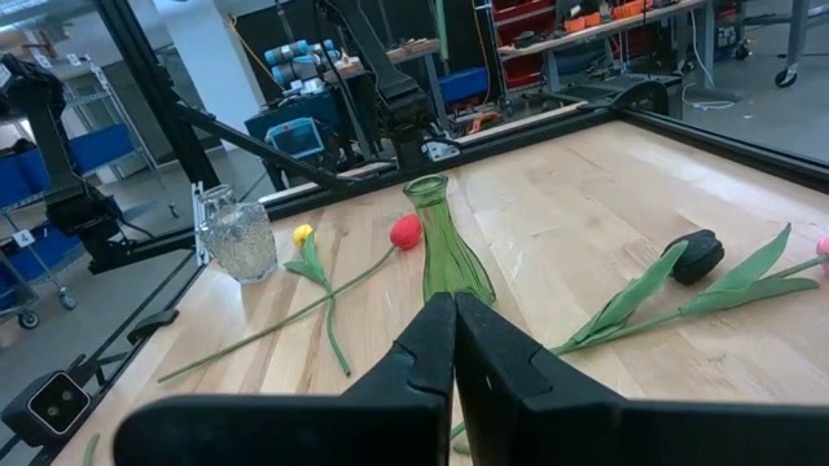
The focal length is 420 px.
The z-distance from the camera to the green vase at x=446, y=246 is 338 mm.
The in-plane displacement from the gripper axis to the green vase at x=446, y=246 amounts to 12 mm right and 72 mm down.
